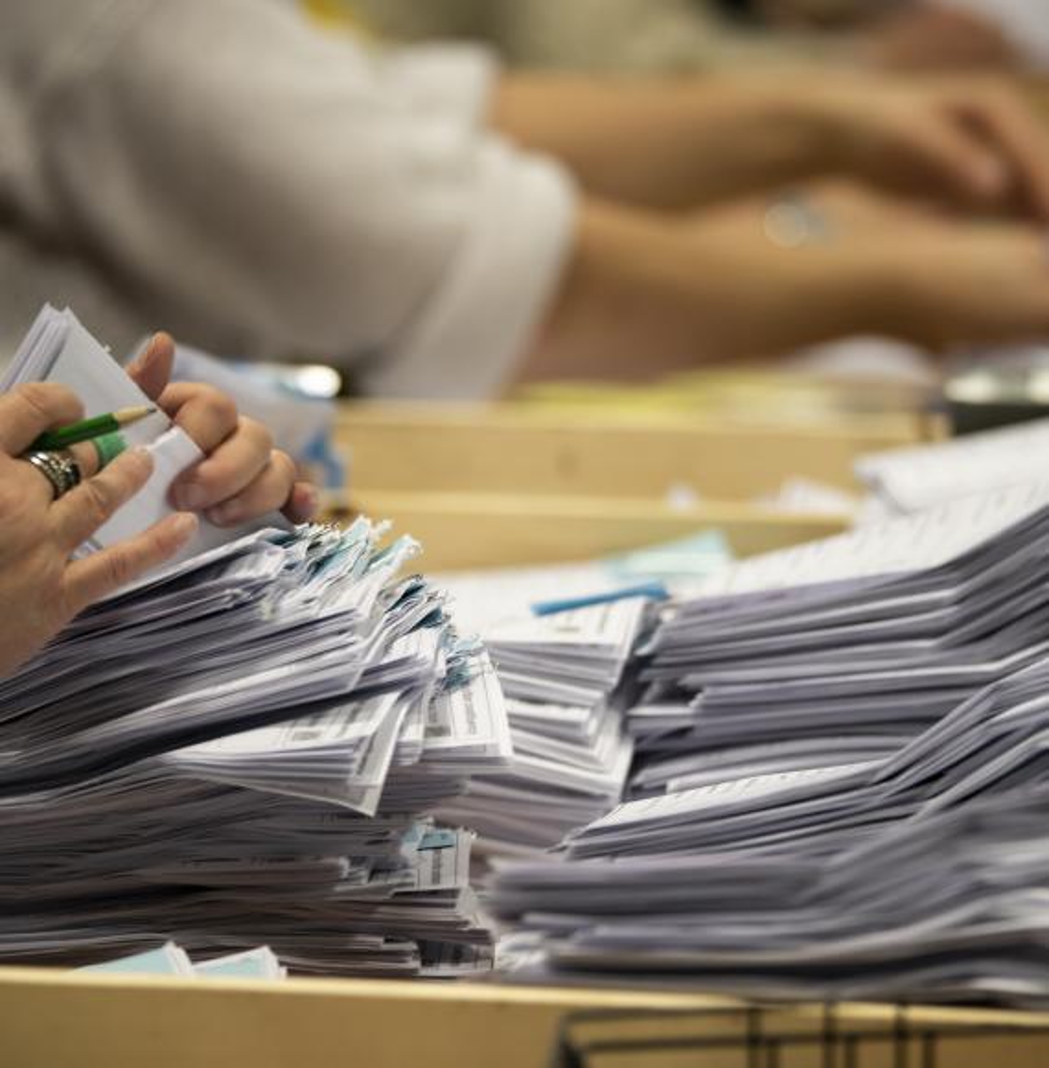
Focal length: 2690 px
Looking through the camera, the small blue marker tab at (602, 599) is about 1.8m away.
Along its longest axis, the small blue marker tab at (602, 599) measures 0.1m.
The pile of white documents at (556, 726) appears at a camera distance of 1.6m.
